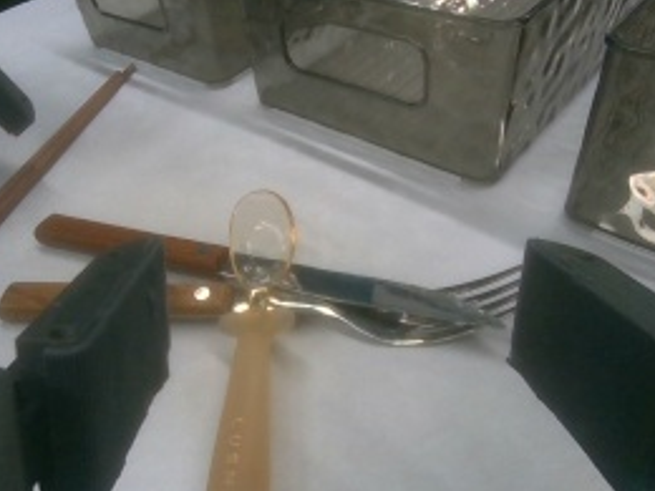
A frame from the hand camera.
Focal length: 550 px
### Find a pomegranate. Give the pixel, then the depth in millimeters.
I'd need a view that shows the pomegranate, and this one doesn't.

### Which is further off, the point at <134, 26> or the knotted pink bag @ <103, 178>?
There isn't a knotted pink bag in this view.

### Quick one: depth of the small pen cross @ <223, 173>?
This photo doesn't show any small pen cross.

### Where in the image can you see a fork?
<414, 333>

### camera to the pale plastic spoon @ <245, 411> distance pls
about 162 mm

